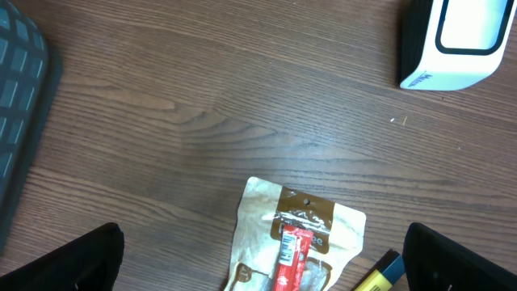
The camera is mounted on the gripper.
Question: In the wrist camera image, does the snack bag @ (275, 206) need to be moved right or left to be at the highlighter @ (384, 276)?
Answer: right

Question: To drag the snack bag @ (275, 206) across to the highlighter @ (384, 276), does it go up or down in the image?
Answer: down

